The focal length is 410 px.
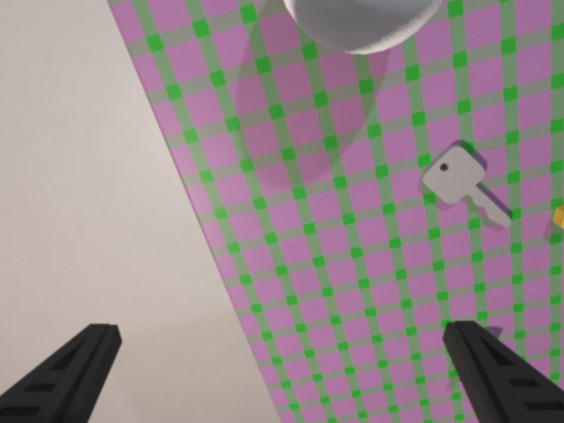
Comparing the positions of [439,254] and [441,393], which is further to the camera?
[441,393]

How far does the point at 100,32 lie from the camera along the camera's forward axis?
1030 mm

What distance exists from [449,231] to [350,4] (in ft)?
0.425

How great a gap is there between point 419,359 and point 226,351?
1.325 meters

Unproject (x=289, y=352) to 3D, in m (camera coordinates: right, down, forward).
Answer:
(0.004, 0.082, 0.238)

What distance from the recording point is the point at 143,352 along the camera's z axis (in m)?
1.468

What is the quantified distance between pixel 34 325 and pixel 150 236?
564mm

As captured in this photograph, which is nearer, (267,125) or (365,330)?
(267,125)

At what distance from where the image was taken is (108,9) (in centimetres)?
100.8

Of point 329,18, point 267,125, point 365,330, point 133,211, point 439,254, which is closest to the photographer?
point 329,18

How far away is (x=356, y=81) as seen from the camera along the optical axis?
17.5 cm

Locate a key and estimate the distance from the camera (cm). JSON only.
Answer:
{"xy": [461, 181], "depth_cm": 19.0}

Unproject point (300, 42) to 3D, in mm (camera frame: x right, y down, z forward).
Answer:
(8, -69, 168)

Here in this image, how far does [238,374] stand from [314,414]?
1355 mm

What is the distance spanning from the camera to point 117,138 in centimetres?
114.3

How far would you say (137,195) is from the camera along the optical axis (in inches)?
47.81

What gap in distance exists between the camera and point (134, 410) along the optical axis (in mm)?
1594

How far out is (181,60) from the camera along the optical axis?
17.1 centimetres
